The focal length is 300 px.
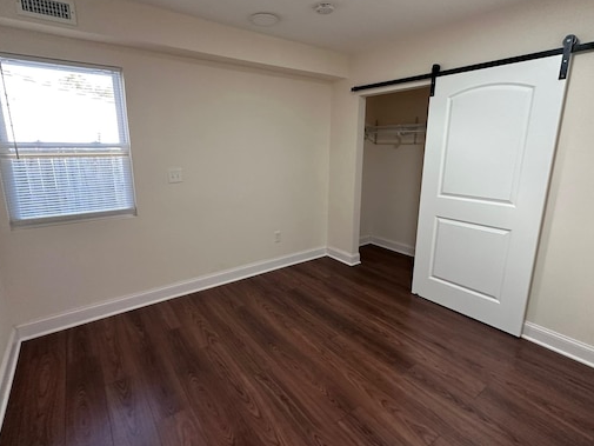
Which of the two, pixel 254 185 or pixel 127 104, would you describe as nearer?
pixel 127 104

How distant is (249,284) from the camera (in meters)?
3.17

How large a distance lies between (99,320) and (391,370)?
2251 millimetres

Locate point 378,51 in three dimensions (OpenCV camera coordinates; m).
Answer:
(0.80, -1.72, 2.98)

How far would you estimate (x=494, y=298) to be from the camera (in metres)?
2.44

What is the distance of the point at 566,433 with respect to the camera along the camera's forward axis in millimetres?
1593

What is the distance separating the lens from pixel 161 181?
2601 mm

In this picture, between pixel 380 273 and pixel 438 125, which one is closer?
pixel 438 125

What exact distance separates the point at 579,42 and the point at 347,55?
1.97 metres

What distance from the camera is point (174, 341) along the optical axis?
224 cm

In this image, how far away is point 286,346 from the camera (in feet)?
7.24

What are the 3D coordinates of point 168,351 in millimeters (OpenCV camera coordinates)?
(-891, 883, 2136)

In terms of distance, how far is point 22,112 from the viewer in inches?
77.9

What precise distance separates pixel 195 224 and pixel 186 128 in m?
0.87

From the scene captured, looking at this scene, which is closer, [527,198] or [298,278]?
[527,198]

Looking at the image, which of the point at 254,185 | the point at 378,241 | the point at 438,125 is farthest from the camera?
the point at 378,241

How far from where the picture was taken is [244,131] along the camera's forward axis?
298cm

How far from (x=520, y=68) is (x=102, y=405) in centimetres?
333

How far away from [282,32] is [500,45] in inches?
67.1

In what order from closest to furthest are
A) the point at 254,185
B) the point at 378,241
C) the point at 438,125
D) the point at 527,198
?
the point at 527,198
the point at 438,125
the point at 254,185
the point at 378,241

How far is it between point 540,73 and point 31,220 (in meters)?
3.62

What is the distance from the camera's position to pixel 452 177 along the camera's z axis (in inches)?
101

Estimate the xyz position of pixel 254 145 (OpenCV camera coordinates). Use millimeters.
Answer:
(-437, -800, 3080)
